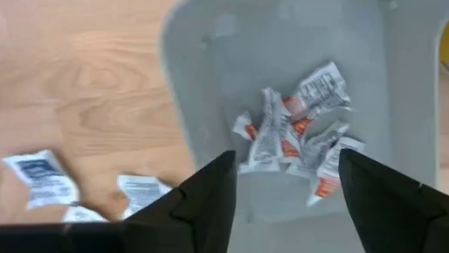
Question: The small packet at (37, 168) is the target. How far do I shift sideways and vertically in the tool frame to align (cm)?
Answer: 19.0 centimeters left / 6.6 centimeters down

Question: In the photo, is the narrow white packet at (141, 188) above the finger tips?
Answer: no

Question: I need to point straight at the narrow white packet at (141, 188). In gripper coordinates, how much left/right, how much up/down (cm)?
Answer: 10.8 centimeters left / 8.5 centimeters down

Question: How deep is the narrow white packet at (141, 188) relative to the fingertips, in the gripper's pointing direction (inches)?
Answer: 3.9 inches

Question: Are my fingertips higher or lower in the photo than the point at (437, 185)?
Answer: higher

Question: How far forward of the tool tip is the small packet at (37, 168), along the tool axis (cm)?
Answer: 9.8 centimeters

